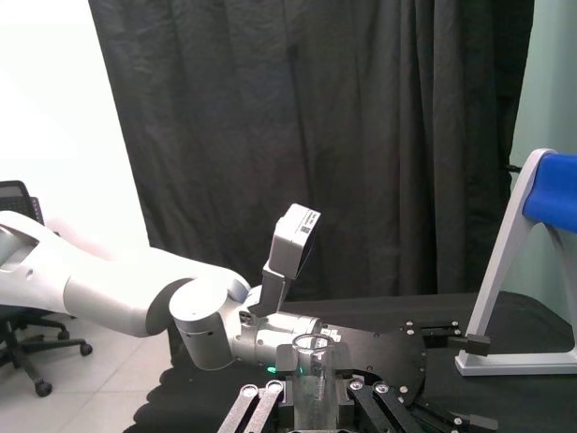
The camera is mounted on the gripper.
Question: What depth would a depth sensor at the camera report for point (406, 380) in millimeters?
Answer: Approximately 290 millimetres.

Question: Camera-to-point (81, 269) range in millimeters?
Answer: Approximately 422 millimetres.

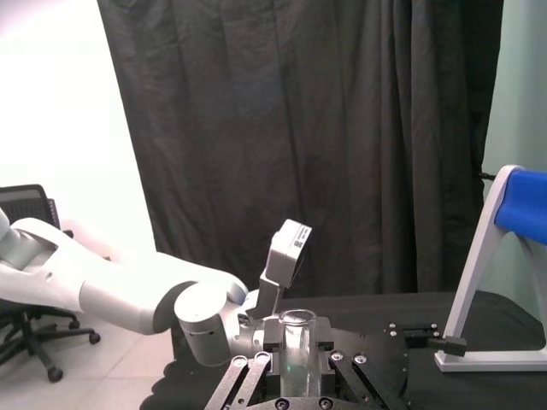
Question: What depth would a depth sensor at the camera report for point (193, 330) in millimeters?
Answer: Approximately 355 millimetres.

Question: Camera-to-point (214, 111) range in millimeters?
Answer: Approximately 1225 millimetres.

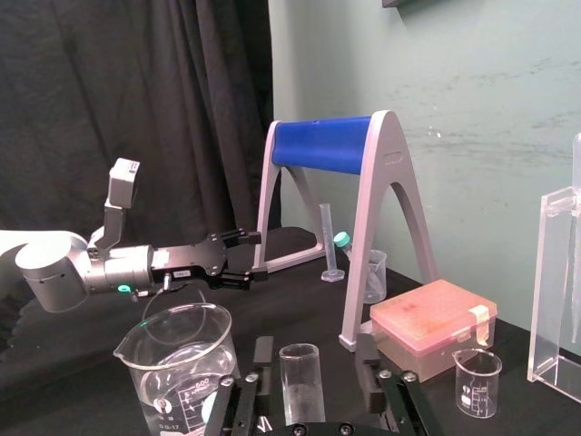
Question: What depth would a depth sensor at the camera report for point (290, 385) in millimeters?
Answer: Approximately 174 millimetres.

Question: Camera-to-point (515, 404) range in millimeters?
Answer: Approximately 329 millimetres.

